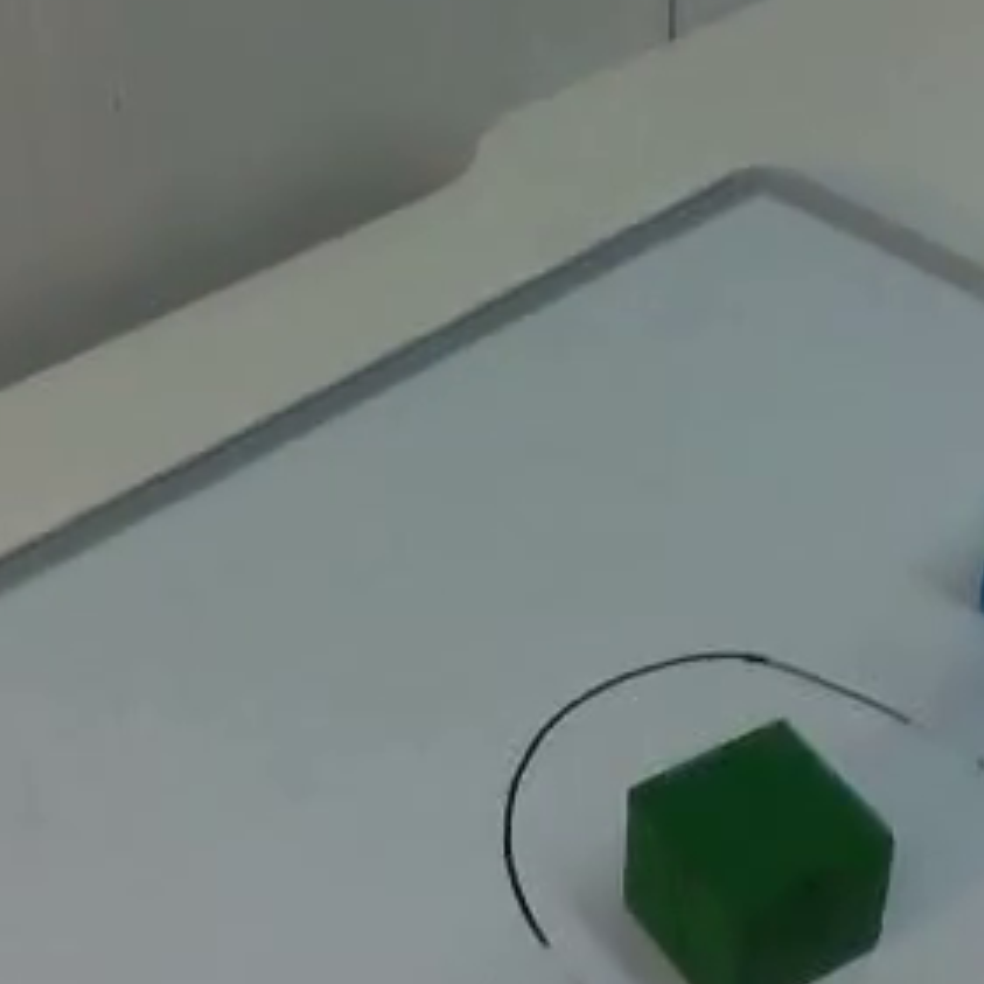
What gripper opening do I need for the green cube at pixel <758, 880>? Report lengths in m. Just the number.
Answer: 0.067
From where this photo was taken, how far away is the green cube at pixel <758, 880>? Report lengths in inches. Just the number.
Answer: 20.8
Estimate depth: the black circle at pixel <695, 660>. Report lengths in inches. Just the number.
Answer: 26.0
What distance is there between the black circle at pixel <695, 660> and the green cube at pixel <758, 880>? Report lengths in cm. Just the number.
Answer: 13.9
